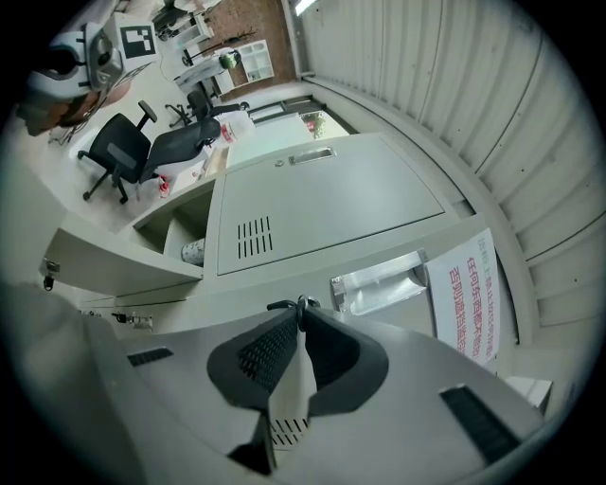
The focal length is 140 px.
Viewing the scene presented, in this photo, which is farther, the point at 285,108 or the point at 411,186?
the point at 285,108

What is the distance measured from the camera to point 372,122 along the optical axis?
47.84 inches

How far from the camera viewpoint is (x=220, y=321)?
0.528ft

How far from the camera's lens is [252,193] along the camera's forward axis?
258 mm

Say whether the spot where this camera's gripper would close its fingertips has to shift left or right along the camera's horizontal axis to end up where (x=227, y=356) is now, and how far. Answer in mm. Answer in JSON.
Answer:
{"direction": "left", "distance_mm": 26}

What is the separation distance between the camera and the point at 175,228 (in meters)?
0.351

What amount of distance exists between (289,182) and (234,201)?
4.38 inches

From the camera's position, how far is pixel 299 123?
1895 millimetres

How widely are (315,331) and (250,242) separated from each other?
15.9 centimetres

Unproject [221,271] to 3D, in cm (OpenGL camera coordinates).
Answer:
(-12.1, -4.7, -19.3)

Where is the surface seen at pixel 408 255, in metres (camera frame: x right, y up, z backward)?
(0.141, -0.021, -0.168)

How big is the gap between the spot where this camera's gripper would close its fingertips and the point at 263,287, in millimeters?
82

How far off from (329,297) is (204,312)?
176 millimetres

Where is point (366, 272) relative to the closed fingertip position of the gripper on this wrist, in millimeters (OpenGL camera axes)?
(86, 12, -60)

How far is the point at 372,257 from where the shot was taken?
17.5 centimetres

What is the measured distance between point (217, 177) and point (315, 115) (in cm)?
266.4

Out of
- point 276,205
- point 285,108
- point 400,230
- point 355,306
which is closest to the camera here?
point 355,306

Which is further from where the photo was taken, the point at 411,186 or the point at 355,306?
the point at 411,186

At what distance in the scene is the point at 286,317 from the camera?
3.61 inches

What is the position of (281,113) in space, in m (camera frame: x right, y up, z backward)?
(-0.398, 2.344, -2.153)

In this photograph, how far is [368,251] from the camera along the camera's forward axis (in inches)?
7.06

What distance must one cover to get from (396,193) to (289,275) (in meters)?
0.218

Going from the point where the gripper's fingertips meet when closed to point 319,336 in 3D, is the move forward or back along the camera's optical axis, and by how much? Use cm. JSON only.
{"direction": "back", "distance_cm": 2.0}

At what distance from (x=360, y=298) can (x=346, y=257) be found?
54 mm

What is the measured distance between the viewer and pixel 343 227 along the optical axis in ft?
0.655

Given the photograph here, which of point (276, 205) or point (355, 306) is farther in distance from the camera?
point (276, 205)

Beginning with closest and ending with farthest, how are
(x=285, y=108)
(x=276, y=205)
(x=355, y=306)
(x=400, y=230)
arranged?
1. (x=355, y=306)
2. (x=400, y=230)
3. (x=276, y=205)
4. (x=285, y=108)
